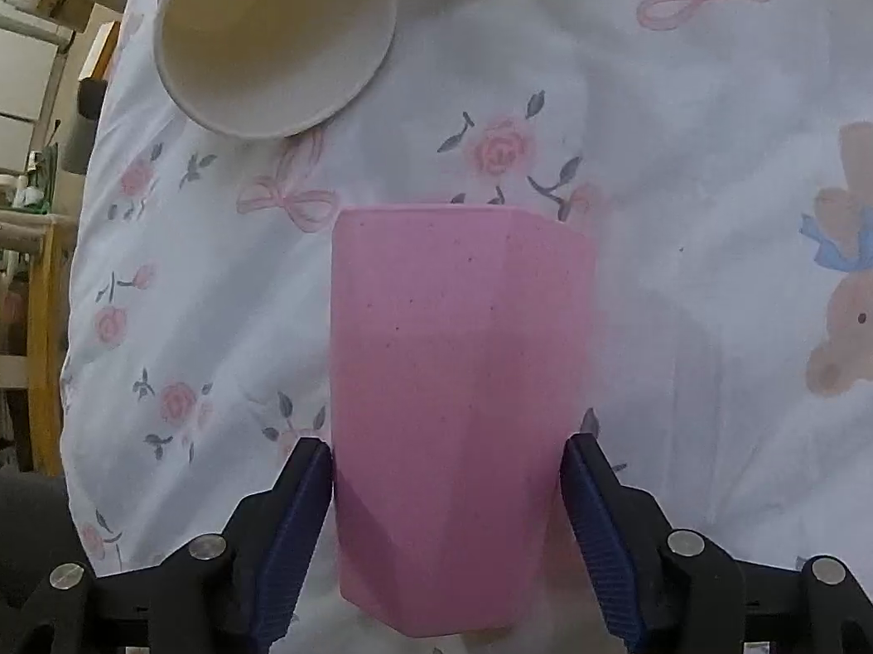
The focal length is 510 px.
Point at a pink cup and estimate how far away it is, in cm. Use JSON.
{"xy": [459, 422], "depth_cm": 9.9}
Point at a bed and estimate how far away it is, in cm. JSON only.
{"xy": [798, 165], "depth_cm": 10.8}
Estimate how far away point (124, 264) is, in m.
0.214
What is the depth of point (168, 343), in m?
0.194
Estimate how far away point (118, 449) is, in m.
0.198
